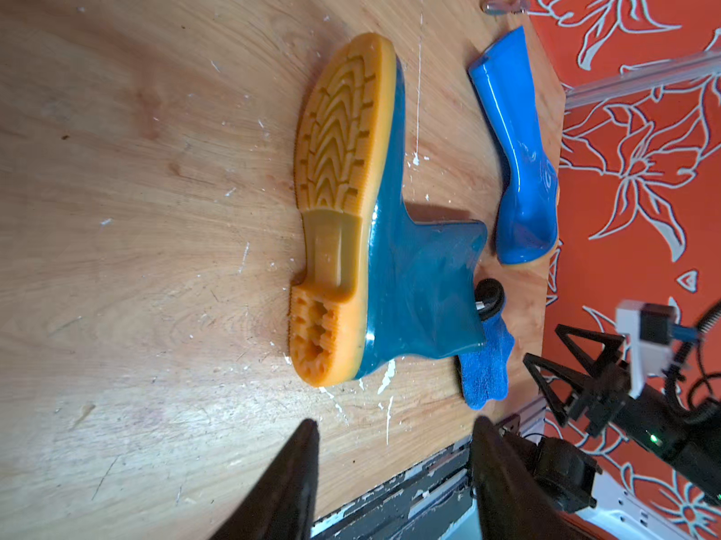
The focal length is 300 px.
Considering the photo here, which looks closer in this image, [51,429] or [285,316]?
[51,429]

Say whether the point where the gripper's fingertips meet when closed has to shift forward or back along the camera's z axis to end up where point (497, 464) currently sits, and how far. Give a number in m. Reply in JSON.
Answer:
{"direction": "back", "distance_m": 0.024}

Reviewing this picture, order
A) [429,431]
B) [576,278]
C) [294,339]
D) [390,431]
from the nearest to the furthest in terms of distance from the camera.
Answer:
[294,339] < [390,431] < [429,431] < [576,278]

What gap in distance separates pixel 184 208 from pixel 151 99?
59 millimetres

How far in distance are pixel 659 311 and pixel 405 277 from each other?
0.868ft

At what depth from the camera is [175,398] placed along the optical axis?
20.7cm

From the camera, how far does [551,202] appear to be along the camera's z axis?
47.0 centimetres

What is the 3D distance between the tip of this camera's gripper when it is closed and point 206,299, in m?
0.165

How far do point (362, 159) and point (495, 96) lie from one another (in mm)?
323

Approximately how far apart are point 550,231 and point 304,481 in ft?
1.604

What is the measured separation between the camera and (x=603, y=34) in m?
0.569

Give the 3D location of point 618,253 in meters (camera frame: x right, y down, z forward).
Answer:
(0.617, -0.037, 0.661)

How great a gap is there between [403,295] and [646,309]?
256 mm

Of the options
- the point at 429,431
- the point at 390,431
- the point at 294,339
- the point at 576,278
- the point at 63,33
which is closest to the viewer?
the point at 63,33

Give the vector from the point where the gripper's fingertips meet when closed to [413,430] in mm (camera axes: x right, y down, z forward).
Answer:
(58, 137, 277)

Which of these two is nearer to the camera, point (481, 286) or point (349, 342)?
point (349, 342)

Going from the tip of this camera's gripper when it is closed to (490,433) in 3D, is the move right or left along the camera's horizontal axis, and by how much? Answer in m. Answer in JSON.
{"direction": "right", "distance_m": 0.026}

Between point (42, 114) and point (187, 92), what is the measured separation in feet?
0.219

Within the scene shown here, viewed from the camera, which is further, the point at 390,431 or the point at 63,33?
the point at 390,431

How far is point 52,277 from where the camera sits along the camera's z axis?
0.552 ft

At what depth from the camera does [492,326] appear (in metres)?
0.427

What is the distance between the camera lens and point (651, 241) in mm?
617

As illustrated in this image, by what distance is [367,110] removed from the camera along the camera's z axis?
19.0 cm

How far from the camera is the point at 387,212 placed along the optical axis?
21.2cm

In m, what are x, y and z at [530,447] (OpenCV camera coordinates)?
(0.289, 0.280, 0.492)

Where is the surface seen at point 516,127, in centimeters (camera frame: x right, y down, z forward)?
(24.3, -20.9, 44.2)

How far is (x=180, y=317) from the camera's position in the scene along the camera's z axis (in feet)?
0.674
